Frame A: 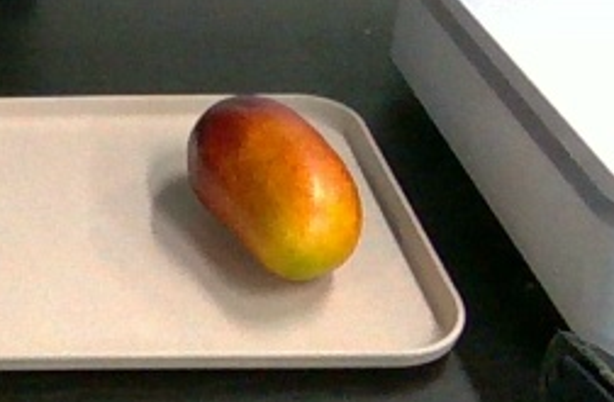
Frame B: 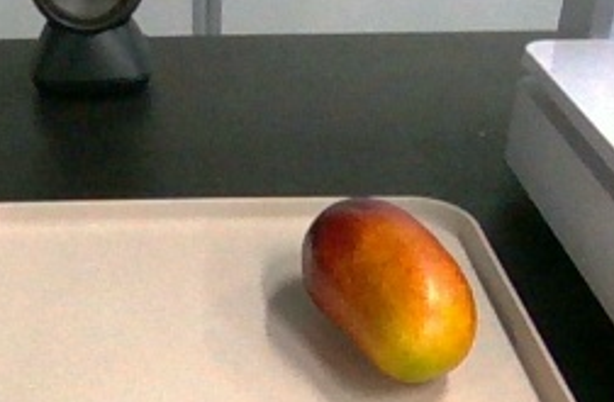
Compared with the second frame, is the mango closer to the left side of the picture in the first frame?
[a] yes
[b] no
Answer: [a] yes
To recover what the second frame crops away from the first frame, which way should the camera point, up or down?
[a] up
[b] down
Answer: [b] down
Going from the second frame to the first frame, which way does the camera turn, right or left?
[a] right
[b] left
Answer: [a] right
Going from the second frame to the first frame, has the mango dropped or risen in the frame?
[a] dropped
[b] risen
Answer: [b] risen
